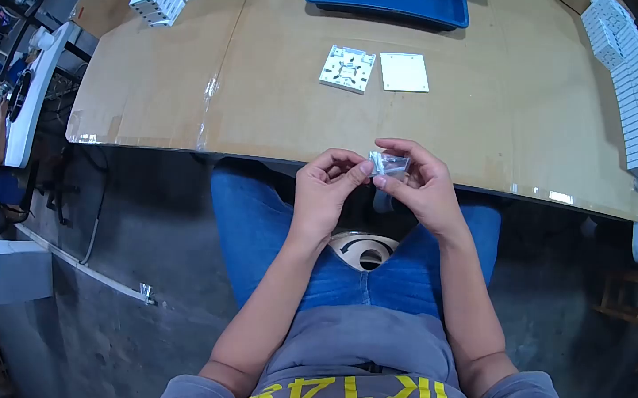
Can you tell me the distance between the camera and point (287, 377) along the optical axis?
0.31 m

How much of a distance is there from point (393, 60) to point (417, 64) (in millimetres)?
49

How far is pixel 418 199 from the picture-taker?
0.32m

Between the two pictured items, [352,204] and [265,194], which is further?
[352,204]

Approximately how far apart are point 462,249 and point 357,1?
557mm

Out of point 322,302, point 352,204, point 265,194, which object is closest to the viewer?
point 322,302

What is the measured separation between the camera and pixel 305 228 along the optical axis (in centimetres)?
33.4

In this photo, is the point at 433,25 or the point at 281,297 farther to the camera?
the point at 433,25

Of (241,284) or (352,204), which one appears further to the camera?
(352,204)

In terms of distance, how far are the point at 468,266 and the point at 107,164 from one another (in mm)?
1766

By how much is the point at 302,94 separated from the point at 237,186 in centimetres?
24.0

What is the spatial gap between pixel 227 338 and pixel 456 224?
0.36 m

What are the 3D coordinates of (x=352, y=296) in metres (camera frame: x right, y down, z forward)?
(0.057, 0.164, 0.435)

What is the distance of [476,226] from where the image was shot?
470mm

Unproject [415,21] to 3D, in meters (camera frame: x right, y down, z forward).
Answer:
(0.207, -0.379, 0.467)

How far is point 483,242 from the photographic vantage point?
0.45m

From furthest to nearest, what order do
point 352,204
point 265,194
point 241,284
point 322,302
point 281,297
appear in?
1. point 352,204
2. point 265,194
3. point 241,284
4. point 322,302
5. point 281,297

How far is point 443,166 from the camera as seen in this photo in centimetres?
32.1

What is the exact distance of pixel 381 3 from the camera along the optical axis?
0.49 metres

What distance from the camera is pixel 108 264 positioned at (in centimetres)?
130.6

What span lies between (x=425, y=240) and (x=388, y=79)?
1.050 ft

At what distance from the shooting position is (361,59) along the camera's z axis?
0.47 metres

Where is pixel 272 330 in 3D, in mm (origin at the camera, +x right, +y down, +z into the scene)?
(-67, 190, 359)
